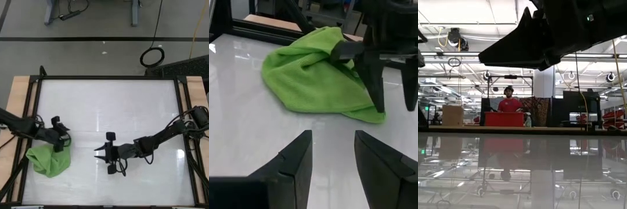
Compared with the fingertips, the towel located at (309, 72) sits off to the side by 0.9 in to the left.
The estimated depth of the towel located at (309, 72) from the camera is 11.9 in.
